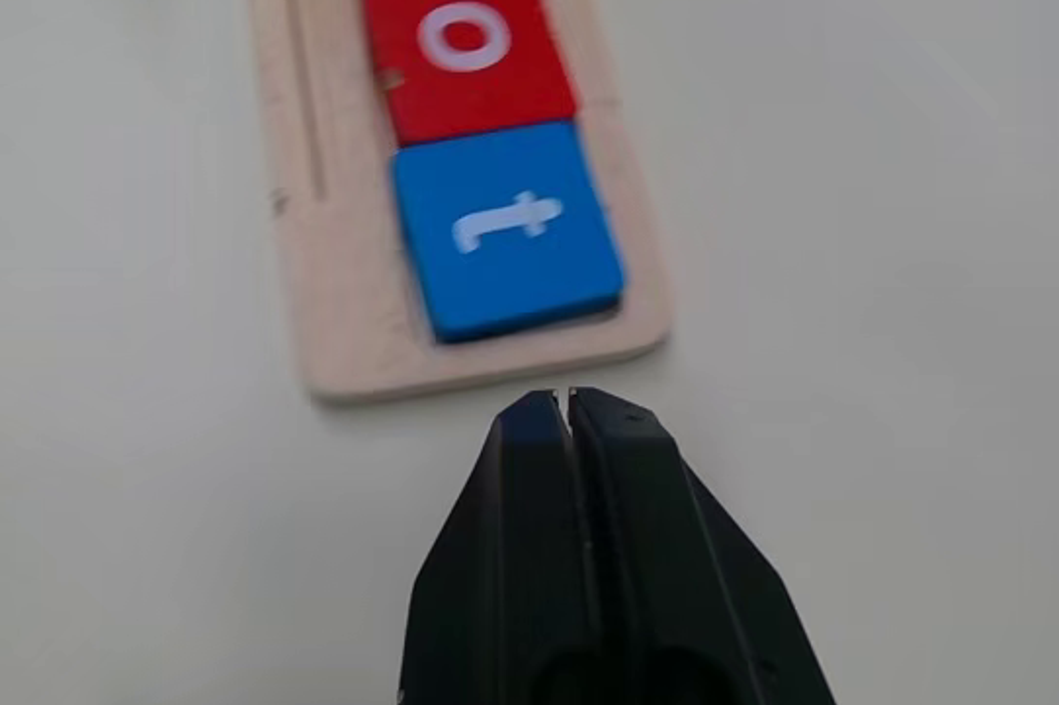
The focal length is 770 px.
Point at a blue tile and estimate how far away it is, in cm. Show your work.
Pixel: (505, 225)
Edges: (410, 251), (599, 207)
Span in pixels = sqrt((599 - 410)^2 + (251 - 207)^2) = 194 px
Actual span ≈ 3.3 cm
Distance from the camera = focal length * actual span / span in pixels = 770 * 3.3 / 194 = 13.1 cm
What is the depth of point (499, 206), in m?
0.127
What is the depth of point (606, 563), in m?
0.067
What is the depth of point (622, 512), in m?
0.069
